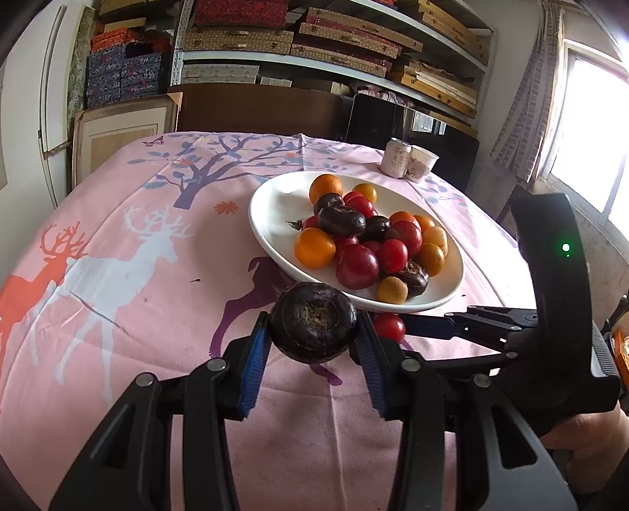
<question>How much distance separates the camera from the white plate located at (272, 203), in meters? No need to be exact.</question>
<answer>0.28 m</answer>
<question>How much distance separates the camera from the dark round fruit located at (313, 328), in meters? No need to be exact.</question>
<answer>0.11 m</answer>
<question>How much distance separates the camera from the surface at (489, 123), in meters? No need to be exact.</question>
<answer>1.23 m</answer>
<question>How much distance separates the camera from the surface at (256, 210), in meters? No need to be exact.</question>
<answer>0.24 m</answer>
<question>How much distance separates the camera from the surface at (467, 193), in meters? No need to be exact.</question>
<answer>1.51 m</answer>
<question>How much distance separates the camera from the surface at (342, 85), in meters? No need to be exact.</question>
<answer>1.14 m</answer>
